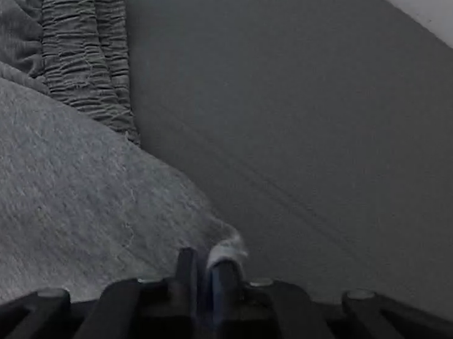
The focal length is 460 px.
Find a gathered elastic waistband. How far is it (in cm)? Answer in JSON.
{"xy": [89, 42], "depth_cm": 30.4}
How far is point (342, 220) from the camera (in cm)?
25.2
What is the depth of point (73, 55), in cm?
30.4
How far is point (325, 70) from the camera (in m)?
0.33
